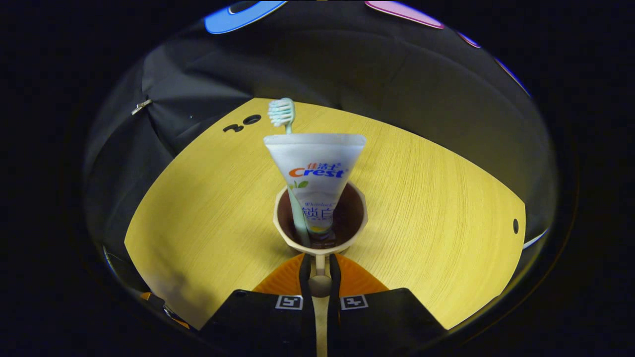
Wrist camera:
far object pixel x=245, y=138 vs pixel x=307, y=153: Pixel x=245, y=138
depth of pixel x=316, y=199: 95 millimeters
range to pixel x=341, y=269: 101 millimeters
pixel x=319, y=90 vs pixel x=252, y=94 nearer: Pixel x=319, y=90
estimated depth of pixel x=370, y=156: 295 millimeters
